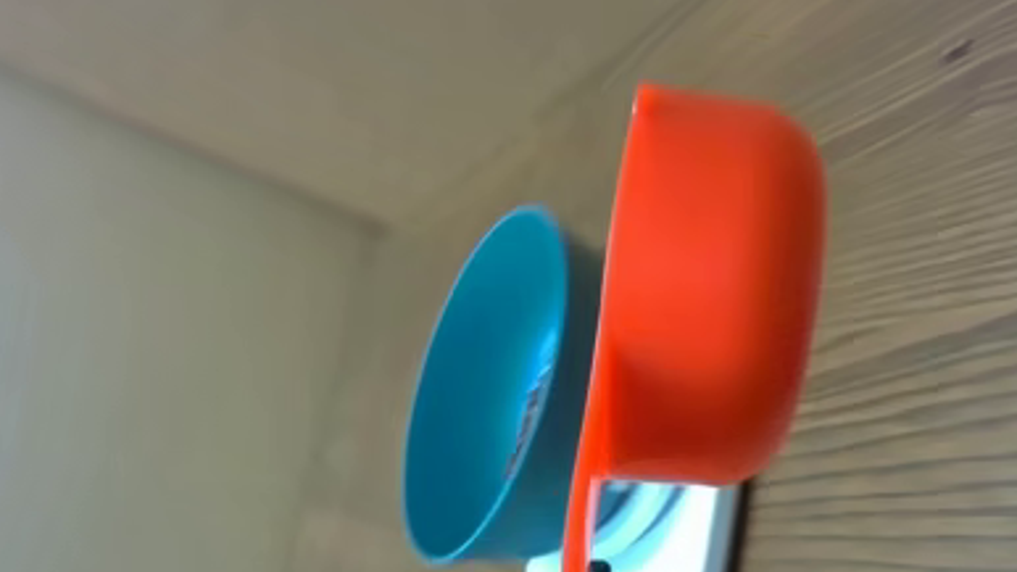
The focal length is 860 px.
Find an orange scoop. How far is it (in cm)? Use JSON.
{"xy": [715, 241], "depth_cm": 11.4}
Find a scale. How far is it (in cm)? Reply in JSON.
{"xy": [667, 523], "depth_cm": 37.0}
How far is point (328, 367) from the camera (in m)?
1.130
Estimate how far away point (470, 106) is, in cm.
75.5
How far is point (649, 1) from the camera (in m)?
0.561
